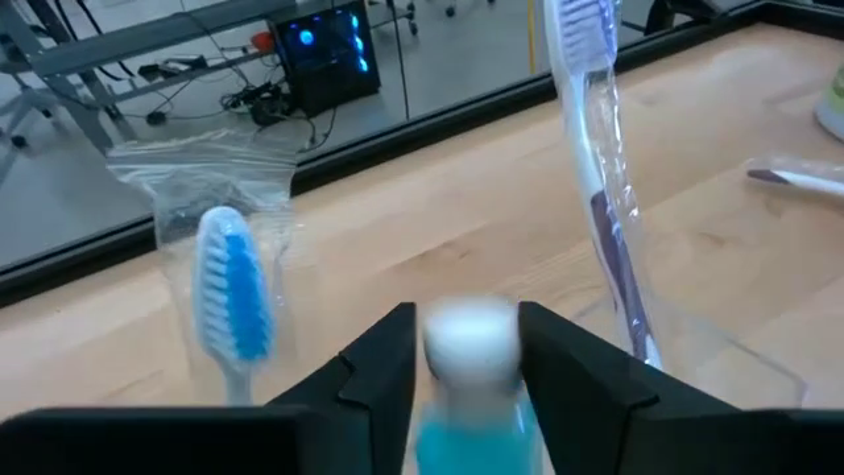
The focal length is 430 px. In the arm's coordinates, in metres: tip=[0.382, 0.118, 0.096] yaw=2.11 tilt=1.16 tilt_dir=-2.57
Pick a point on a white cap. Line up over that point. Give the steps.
White cap: at (470, 335)
Going straight down, the gripper lands at: (467, 465)
Offset right in the image: about 0.000 m
Offset up in the image: about -0.013 m (as if seen from straight overhead; perspective puts the point's pixel above the landing spot)
Image right, in the arm's axes = (cos(yaw), sin(yaw)) = (cos(2.11), sin(2.11)) = (-0.513, 0.858)
Image up, in the arm's axes = (-sin(yaw), cos(yaw)) = (-0.858, -0.513)
Move = offset right * image right + offset up * image up = 0.000 * (-0.513, 0.858) + (-0.013) * (-0.858, -0.513) = (0.011, 0.007) m
New position = tip + move = (0.382, 0.118) + (0.011, 0.007) = (0.393, 0.125) m
Length of the move = sqrt(0.011^2 + 0.007^2) = 0.013 m
Lined up to begin with (within 0.02 m)? 0.013 < 0.02, so yes
